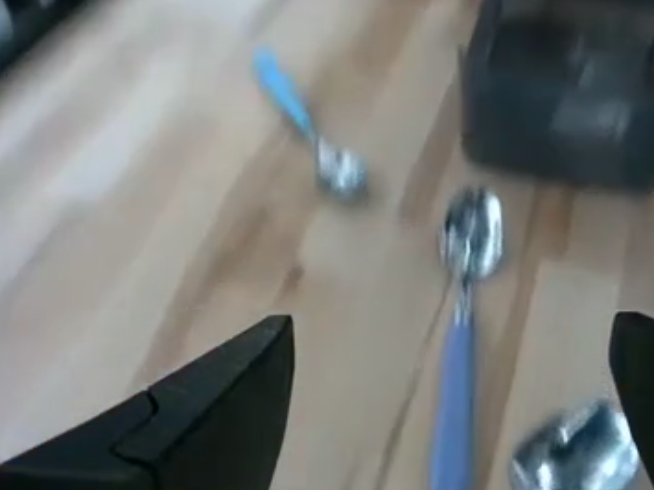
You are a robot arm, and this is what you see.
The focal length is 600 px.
At what distance from the camera does the point at 59,223 appear? (in cm)
Around 37.3 centimetres
distance camera the point at 461,395
(in cm)
Around 27.2 centimetres
What's the distance from my viewpoint to the point at 223,231? (in cm)
Around 35.7 centimetres
The point at 647,251 — depth? (in cm)
Around 31.3 centimetres
Tell me the distance between the camera and the point at 559,181. (in cm)
Around 34.7 centimetres
The point at 533,306 is how far from the camera? (in cm)
Around 30.3 centimetres
